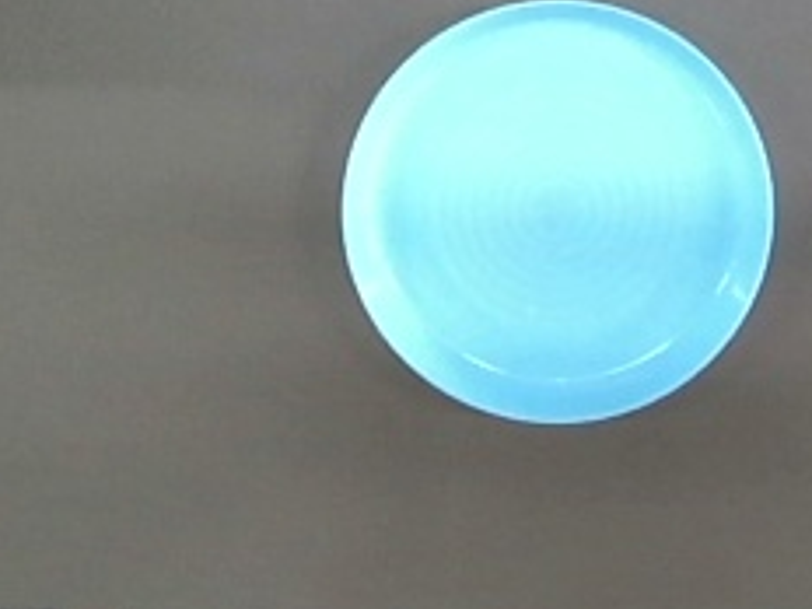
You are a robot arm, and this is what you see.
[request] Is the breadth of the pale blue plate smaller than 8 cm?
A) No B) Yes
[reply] A)
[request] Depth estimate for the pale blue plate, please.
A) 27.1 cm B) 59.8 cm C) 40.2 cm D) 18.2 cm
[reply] B)
